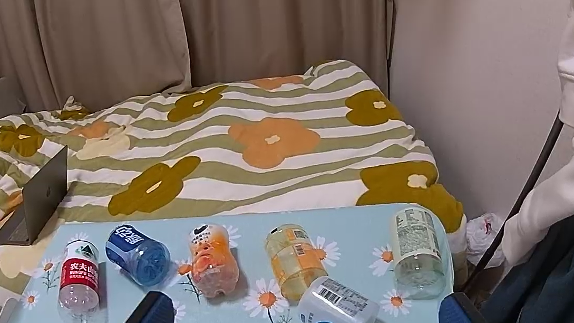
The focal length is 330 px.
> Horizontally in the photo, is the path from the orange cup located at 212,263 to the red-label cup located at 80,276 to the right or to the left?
Left.
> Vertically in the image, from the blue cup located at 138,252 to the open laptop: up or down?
Up.
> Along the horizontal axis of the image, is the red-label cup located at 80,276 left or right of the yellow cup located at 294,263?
Left.
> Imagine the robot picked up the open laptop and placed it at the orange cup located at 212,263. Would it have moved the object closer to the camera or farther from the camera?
Closer.
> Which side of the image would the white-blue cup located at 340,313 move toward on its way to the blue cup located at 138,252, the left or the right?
Left.
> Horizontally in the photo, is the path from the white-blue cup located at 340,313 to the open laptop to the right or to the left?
Left.
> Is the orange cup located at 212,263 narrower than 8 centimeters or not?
Yep.
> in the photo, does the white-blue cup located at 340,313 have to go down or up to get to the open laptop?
Up.
